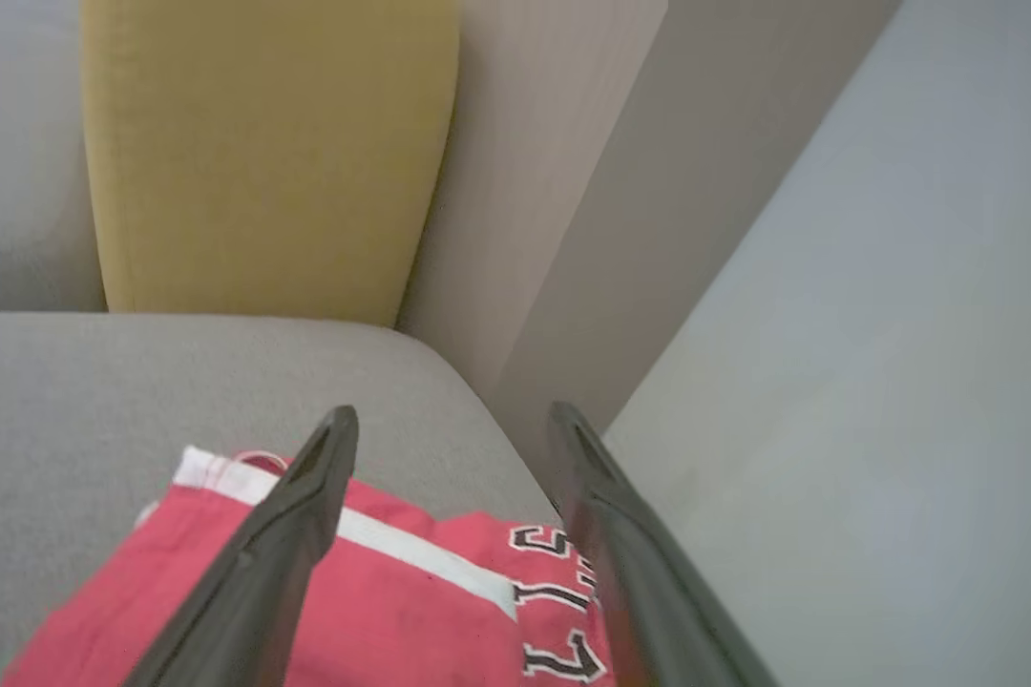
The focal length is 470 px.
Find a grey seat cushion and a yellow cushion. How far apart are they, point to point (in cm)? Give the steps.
Grey seat cushion: at (18, 418), depth ≈ 24.1 cm
Yellow cushion: at (268, 103), depth ≈ 36.0 cm
Offset across the image ≈ 25.1 cm
Depth offset = 36.0 − 24.1 = 11.9 cm
Total distance = √(offset across the image² + depth offset²) = √(25.1² + 11.9²) = 27.8 cm
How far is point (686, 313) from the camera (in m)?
0.536
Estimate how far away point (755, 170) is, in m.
0.416
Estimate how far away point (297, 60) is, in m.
0.352
